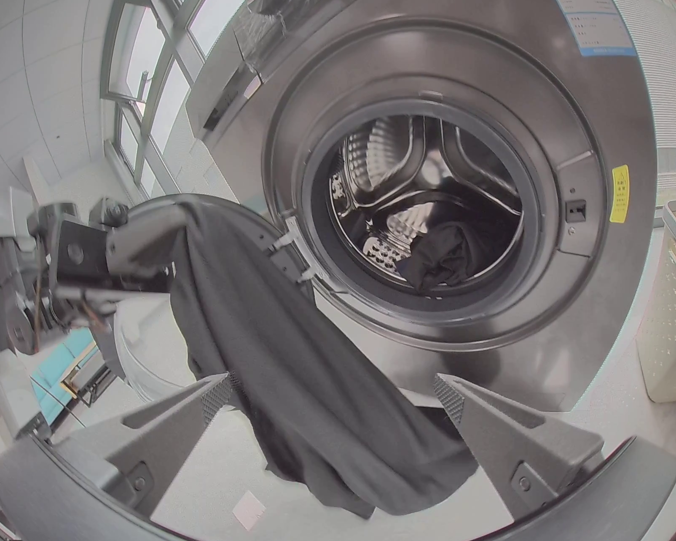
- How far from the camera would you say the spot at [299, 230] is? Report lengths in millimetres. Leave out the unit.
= 366
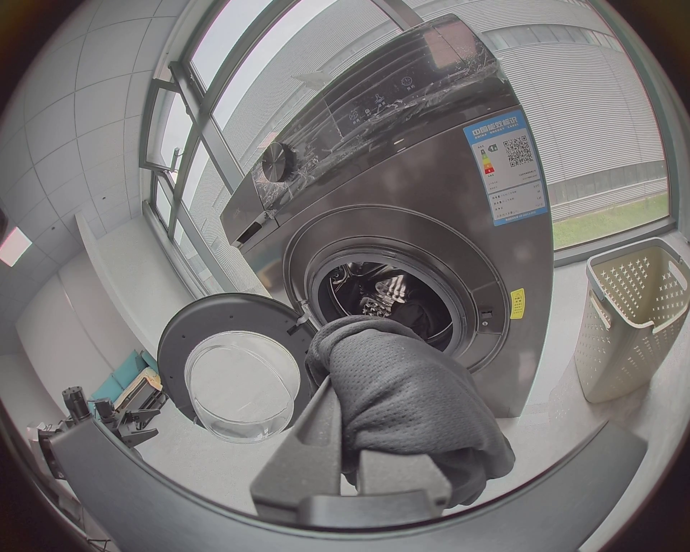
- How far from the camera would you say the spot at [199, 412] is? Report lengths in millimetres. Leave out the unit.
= 316
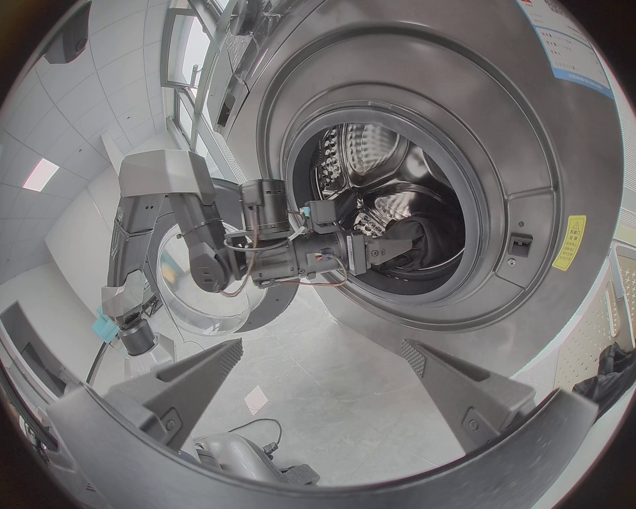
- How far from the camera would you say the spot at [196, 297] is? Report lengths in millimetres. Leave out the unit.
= 401
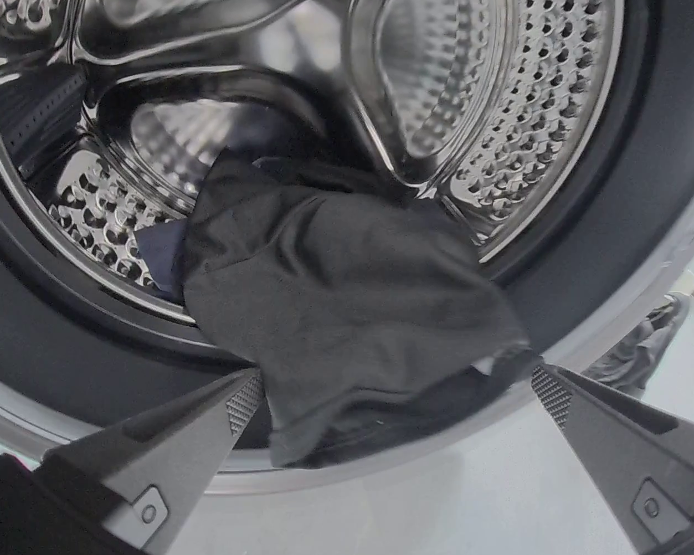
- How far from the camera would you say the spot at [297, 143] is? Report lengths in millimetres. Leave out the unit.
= 296
